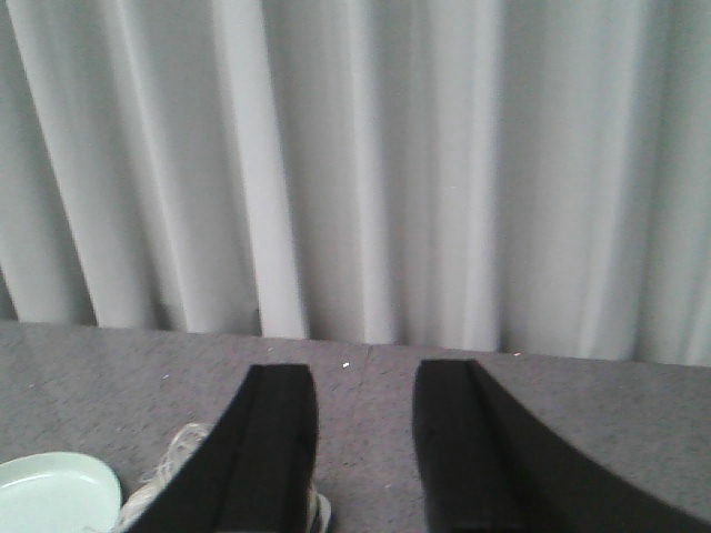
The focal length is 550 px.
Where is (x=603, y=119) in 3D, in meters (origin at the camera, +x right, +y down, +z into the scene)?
(0.266, -0.142, 0.582)

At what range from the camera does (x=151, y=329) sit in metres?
0.792

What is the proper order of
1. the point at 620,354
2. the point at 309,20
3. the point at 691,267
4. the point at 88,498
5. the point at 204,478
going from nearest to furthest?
1. the point at 204,478
2. the point at 88,498
3. the point at 309,20
4. the point at 691,267
5. the point at 620,354

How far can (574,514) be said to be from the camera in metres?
0.064

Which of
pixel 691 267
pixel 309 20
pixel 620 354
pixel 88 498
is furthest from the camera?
pixel 620 354

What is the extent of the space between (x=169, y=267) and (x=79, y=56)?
0.949 ft

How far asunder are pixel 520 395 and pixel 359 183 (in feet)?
1.000

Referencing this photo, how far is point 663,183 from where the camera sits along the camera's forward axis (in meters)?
0.611

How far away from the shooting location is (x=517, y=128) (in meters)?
0.608

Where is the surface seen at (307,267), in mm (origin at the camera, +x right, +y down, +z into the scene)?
(-59, 18, 719)

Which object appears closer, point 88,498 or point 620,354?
point 88,498

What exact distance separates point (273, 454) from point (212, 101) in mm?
640

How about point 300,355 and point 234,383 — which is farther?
point 300,355

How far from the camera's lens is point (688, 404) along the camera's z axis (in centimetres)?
60.1

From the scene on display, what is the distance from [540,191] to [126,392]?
546mm

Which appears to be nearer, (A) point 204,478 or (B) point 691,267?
(A) point 204,478

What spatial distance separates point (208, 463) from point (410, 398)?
57.3 cm

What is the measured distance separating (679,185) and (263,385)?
2.099 ft

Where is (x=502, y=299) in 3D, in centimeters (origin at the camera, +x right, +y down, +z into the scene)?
(19.1, 5.8, 69.5)

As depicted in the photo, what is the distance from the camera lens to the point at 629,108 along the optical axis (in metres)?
0.559

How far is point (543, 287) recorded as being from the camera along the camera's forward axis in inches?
26.97

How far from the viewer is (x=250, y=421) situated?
0.089 metres

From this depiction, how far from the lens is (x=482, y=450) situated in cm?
8.2
